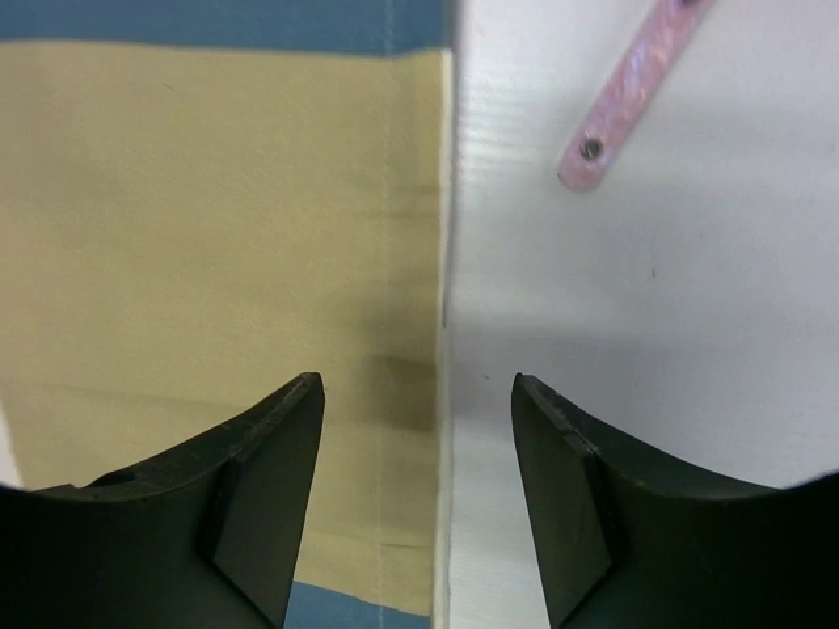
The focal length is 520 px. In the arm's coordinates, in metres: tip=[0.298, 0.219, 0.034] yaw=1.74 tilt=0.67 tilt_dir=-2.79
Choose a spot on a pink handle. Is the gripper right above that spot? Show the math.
Pink handle: at (636, 85)
Where the gripper would land: (428, 355)
Gap right in the picture ≈ 0.062 m
Gap up in the picture ≈ 0.085 m
Picture right, in the arm's axes = (cos(yaw), sin(yaw)) = (cos(1.74), sin(1.74)) = (-0.168, 0.986)
Picture up, in the arm's axes = (-sin(yaw), cos(yaw)) = (-0.986, -0.168)
Move = gap right × picture right + gap up × picture up = 0.062 × (-0.168, 0.986) + 0.085 × (-0.986, -0.168) = (-0.094, 0.047) m
Target = tip + move = (0.298, 0.219) + (-0.094, 0.047) = (0.204, 0.266) m
Distance to move = √((-0.094)² + 0.047²) = 0.105 m
Lined up (within 0.02 m)? 0.105 ≥ 0.02, so no
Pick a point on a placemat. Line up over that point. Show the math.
Placemat: at (198, 223)
Where the gripper would land: (428, 355)
Gap right in the picture ≈ -0.081 m
Gap up in the picture ≈ 0.045 m
Picture right, in the arm's axes = (cos(yaw), sin(yaw)) = (cos(1.74), sin(1.74)) = (-0.168, 0.986)
Picture up, in the arm's axes = (-sin(yaw), cos(yaw)) = (-0.986, -0.168)
Move = gap right × picture right + gap up × picture up = -0.081 × (-0.168, 0.986) + 0.045 × (-0.986, -0.168) = (-0.031, -0.087) m
Target = tip + move = (0.298, 0.219) + (-0.031, -0.087) = (0.267, 0.132) m
Distance to move = √((-0.031)² + (-0.087)²) = 0.092 m
Lined up to begin with (within 0.02 m)? 0.092 ≥ 0.02, so no
